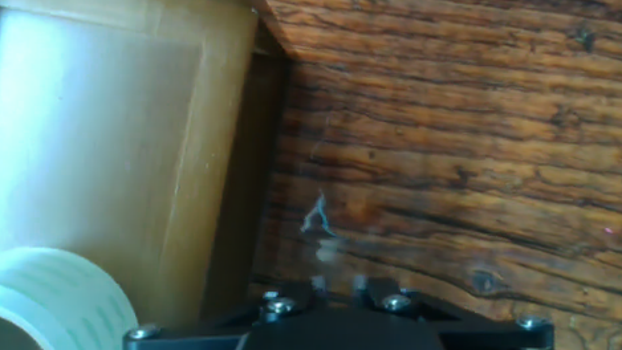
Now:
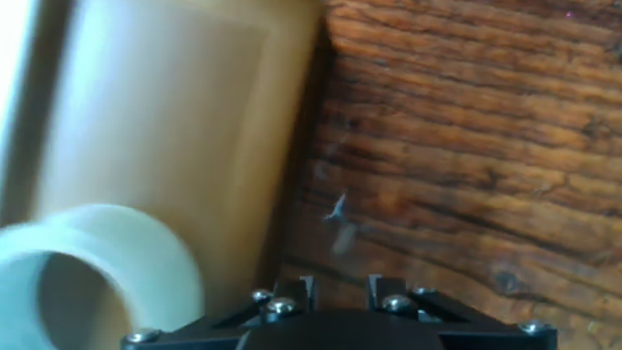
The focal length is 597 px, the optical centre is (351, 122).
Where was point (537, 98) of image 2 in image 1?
[503, 92]
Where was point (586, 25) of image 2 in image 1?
[547, 13]
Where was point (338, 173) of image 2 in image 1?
[304, 184]
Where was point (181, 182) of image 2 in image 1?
[117, 217]
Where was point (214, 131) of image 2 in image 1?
[149, 161]
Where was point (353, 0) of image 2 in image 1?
[308, 5]
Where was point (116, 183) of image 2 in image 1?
[48, 224]
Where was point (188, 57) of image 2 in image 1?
[115, 84]
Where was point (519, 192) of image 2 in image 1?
[490, 189]
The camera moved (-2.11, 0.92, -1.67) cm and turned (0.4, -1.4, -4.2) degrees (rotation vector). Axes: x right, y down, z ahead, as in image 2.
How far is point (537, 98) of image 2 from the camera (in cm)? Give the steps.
Same point in image 1: (503, 92)
Lens distortion: small
Without the rotation = (503, 92) rotated by (-0.4, 1.4, 4.2) degrees = (520, 108)
Shift in x = 520 - 537 = -17 px
Pixels from centre = 520 - 351 = 169 px
Depth = (focal length × move right - pixels from centre × move ahead) / shift = (597 × (-2.11) - 169 × (-1.67)) / (-17) = (-1259.67 - (-282.23)) / (-17) = -977.44 / (-17) = 57.5 cm
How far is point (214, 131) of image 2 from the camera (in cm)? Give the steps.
Same point in image 1: (149, 161)
Lens distortion: small
Without the rotation = (149, 161) rotated by (-0.4, 1.4, 4.2) degrees = (163, 151)
Shift in x = 163 - 214 = -51 px
Pixels from centre = 163 - 351 = -188 px
Depth = (focal length × move right - pixels from centre × move ahead) / shift = (597 × (-2.11) - (-188) × (-1.67)) / (-51) = (-1259.67 - 313.96) / (-51) = -1573.63 / (-51) = 30.9 cm
